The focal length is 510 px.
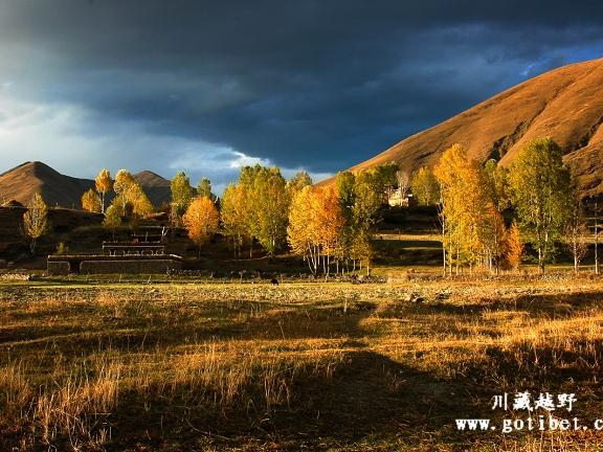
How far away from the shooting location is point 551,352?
14590mm

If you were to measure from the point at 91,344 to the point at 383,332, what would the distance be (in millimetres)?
10568

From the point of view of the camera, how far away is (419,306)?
27.0 metres

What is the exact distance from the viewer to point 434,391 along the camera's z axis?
475 inches

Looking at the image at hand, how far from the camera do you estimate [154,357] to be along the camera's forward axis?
48.4ft

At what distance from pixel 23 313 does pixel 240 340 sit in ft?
34.0

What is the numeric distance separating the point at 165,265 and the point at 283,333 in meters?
53.8

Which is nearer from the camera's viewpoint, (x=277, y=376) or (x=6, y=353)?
(x=277, y=376)

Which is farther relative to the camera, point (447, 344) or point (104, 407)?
point (447, 344)

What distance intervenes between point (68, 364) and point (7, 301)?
14.6m

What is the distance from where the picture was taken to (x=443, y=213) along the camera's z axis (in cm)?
5890

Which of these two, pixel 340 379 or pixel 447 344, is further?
pixel 447 344

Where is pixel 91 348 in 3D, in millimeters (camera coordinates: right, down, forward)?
(-6739, 3953, 16461)

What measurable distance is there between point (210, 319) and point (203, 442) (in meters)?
12.9

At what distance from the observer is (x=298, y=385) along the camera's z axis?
11.8 metres

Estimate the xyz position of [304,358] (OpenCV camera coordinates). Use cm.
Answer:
(7, 358, 1379)

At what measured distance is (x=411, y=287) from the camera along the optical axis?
1778 inches

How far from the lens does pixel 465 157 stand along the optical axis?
56.6m

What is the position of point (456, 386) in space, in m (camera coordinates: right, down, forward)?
(3.78, 3.91, 12.38)

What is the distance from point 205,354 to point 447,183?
48271 mm

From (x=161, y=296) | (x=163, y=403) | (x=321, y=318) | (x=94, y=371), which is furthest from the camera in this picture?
(x=161, y=296)

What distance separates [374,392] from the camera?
1183 cm

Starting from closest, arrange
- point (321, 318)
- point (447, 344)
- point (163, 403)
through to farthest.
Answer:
point (163, 403), point (447, 344), point (321, 318)
